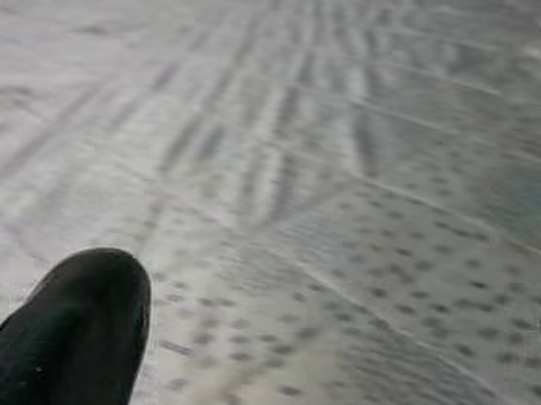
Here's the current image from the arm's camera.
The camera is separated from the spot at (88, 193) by 46.2 cm.
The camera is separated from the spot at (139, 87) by 66.8 cm.
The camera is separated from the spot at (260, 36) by 77.7 cm.
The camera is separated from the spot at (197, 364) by 28.4 cm.
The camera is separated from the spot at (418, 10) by 79.5 cm.
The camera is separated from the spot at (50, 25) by 101.1 cm.
